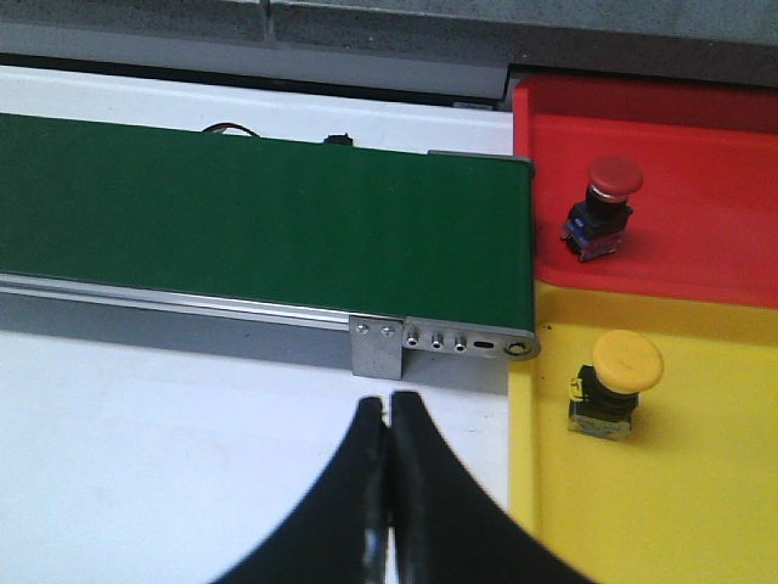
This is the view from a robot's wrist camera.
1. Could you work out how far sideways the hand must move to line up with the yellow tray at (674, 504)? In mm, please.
right by 164 mm
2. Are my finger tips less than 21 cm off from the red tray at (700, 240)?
no
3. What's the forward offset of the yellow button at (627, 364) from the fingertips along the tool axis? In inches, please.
7.6 in
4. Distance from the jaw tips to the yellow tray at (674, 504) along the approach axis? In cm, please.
18.7 cm
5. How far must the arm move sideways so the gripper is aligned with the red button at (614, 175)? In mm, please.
right by 153 mm
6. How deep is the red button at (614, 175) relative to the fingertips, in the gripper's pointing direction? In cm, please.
31.7 cm
